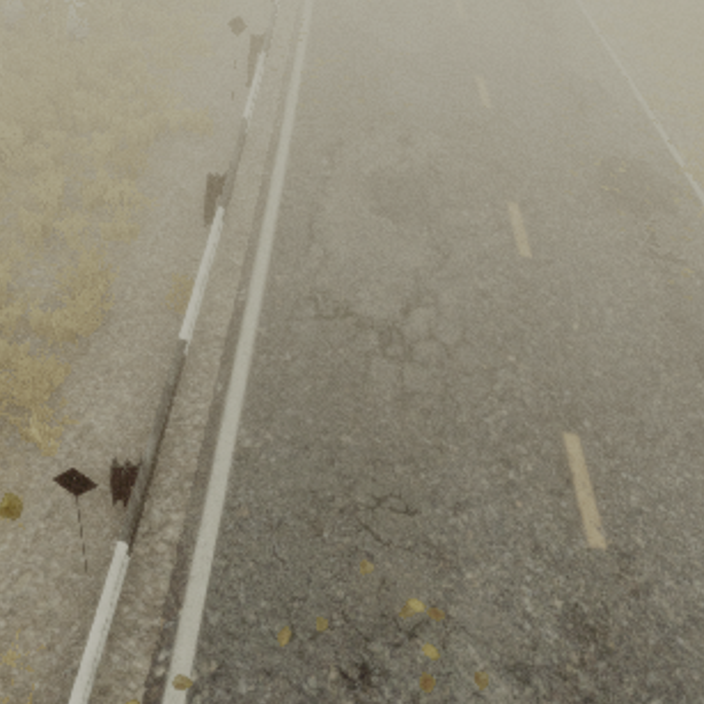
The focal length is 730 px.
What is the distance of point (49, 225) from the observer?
9.55 metres

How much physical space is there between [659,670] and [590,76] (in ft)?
46.9

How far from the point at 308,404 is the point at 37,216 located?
14.8 feet

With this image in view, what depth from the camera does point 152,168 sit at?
11.5 meters

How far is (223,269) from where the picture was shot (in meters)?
9.73

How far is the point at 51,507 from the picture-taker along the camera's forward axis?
6436 millimetres

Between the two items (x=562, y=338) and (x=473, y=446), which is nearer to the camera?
(x=473, y=446)

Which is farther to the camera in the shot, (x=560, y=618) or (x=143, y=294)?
(x=143, y=294)

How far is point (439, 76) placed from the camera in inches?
614

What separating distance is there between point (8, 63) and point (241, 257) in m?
6.40

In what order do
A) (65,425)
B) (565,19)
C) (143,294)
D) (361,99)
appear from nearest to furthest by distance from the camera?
(65,425) < (143,294) < (361,99) < (565,19)

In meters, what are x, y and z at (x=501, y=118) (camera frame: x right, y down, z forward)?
(2.67, -4.19, 14.51)

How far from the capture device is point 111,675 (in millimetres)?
5330

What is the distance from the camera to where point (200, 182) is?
11407 millimetres

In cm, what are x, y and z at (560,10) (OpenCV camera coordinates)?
(527, -865, 2087)

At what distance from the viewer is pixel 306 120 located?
13.3m

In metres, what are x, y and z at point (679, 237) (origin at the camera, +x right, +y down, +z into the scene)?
(5.05, -1.68, 12.27)

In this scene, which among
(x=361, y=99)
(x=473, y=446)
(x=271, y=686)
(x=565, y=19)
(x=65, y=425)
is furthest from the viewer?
(x=565, y=19)

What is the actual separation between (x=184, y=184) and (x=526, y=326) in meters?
5.48

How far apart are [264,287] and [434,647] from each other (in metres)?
5.10

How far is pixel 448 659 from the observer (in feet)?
18.9

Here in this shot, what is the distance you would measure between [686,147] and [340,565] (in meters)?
12.6
